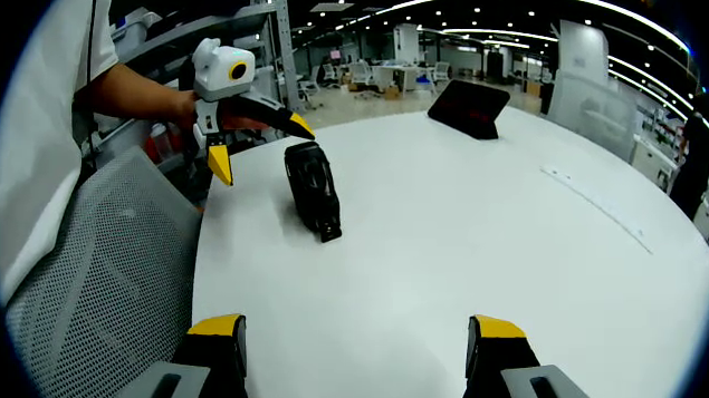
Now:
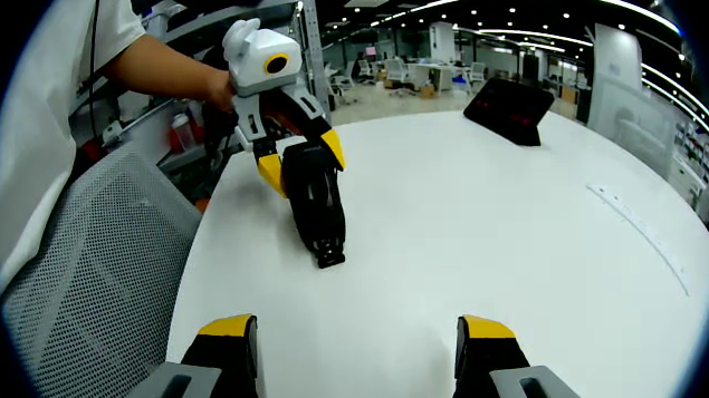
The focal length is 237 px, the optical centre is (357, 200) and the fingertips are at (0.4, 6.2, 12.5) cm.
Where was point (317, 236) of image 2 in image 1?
[317, 217]
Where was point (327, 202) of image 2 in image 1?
[325, 189]
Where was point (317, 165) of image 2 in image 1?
[316, 159]
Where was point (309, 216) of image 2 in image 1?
[313, 203]
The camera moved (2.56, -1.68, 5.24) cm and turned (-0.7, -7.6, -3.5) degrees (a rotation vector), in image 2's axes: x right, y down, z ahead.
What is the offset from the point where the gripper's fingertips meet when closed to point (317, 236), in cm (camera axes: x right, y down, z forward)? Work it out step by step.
Same point in image 1: (317, 217)
Lens distortion: small
Without the rotation = (317, 217) rotated by (0.7, 7.6, 3.5) degrees = (348, 212)
Disparity in x = 348 - 317 = 31 px
Pixels from centre = 348 - 357 = -9 px
Depth = (focal length × move right - pixels from centre × move ahead) / disparity = (237 × 2.56 - (-9) × 5.24) / 31 = (606.72 - (-47.16)) / 31 = 653.88 / 31 = 21.1 cm
Right of the camera = (x - centre x) × depth / focal length = (317 - 357) × 21.1 / 237 = -3.6 cm
Down from the camera = (y - centre y) × depth / focal length = (236 - 200) × 21.1 / 237 = 3.2 cm
Offset = (right, down, depth) - fingertips = (-3.6, 3.2, 21.1) - (0.4, 6.2, 12.5) = (-4.0, -3.0, 8.6) cm
Would the fingertips close on that exact spot? no
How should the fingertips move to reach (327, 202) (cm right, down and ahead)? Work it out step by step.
Same point in image 1: (325, 189)
Lens distortion: small
Without the rotation = (325, 189) rotated by (0.7, 7.6, 3.5) degrees = (357, 185)
Disparity in x = 357 - 327 = 30 px
Pixels from centre = 357 - 357 = 0 px
Depth = (focal length × move right - pixels from centre × move ahead) / disparity = (237 × 2.56 - 0 × 5.24) / 30 = (606.72 - 0) / 30 = 606.72 / 30 = 20.2 cm
Right of the camera = (x - centre x) × depth / focal length = (327 - 357) × 20.2 / 237 = -2.6 cm
Down from the camera = (y - centre y) × depth / focal length = (202 - 200) × 20.2 / 237 = 0.2 cm
Offset = (right, down, depth) - fingertips = (-2.6, 0.2, 20.2) - (0.4, 6.2, 12.5) = (-3.0, -6.0, 7.7) cm
Would the fingertips close on that exact spot? no
